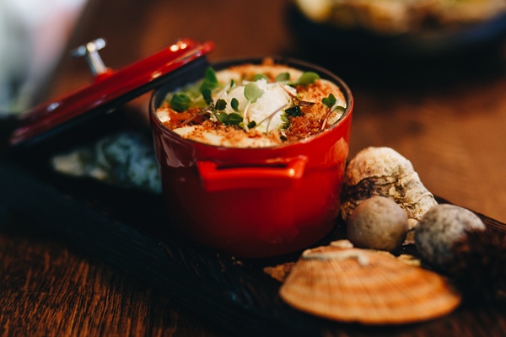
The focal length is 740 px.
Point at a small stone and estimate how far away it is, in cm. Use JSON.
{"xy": [444, 232], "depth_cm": 33.8}
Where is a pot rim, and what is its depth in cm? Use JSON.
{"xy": [259, 60], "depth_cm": 43.9}
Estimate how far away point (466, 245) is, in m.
0.330
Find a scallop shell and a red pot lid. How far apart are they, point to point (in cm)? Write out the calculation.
Scallop shell: pixel (365, 288), depth ≈ 31.8 cm
Red pot lid: pixel (105, 88), depth ≈ 39.2 cm
Offset in the image plane ≈ 15.8 cm
Depth offset = 39.2 - 31.8 = 7.4 cm
Straight-line distance = √(offset in the image plane² + depth offset²) = √(15.8² + 7.4²) = 17.4 cm
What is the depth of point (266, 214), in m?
0.356
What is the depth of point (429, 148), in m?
0.520
